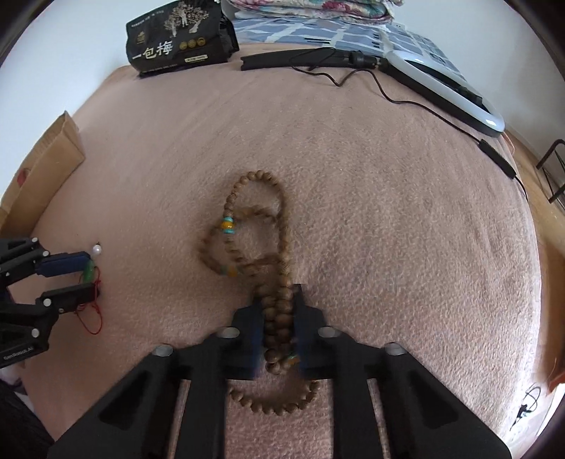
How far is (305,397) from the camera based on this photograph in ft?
0.309

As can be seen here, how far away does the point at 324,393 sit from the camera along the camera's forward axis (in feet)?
0.309

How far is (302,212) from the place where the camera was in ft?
0.461

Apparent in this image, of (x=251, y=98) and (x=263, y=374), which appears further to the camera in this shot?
(x=251, y=98)

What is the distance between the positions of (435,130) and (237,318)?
0.870 feet

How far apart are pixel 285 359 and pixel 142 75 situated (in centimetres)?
54.6

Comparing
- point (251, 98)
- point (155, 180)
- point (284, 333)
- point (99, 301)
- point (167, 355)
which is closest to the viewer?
point (167, 355)

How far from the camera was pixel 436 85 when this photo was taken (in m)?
0.182

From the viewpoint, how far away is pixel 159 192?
15.9 cm

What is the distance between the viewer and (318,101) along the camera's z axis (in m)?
0.199

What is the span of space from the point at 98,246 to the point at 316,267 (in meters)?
0.175

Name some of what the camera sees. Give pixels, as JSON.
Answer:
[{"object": "cardboard box", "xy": [46, 155]}, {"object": "long wooden bead necklace", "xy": [279, 247]}, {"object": "ring light", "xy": [456, 92]}]

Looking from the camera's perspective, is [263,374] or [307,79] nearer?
[263,374]

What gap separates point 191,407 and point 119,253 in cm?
14.3

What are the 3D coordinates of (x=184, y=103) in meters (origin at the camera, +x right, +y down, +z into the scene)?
(-0.118, -0.166, 0.221)

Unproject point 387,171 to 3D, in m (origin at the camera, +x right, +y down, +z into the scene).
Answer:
(0.087, -0.051, 0.152)

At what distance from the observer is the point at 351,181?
14.9 cm

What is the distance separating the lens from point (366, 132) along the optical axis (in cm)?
17.3
